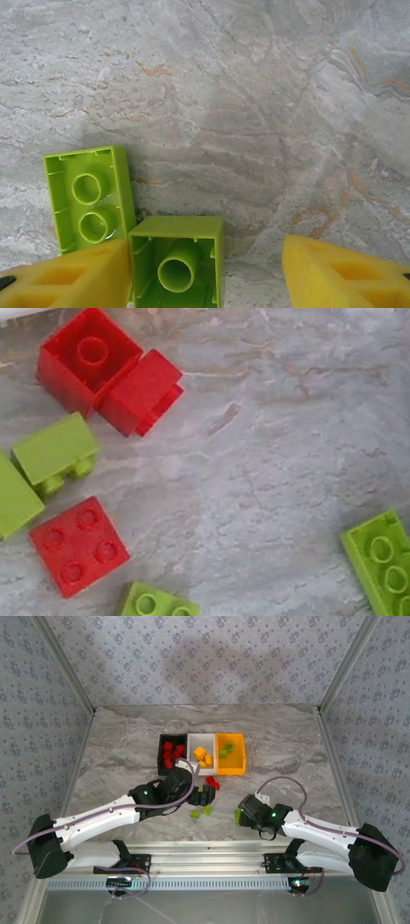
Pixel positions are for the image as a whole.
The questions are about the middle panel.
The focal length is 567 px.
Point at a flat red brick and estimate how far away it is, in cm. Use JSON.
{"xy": [79, 545], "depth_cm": 23.5}
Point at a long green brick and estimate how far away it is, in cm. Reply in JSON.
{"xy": [392, 580], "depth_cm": 28.4}
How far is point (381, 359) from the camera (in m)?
0.340
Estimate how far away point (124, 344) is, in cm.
24.7
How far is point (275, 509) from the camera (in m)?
0.288
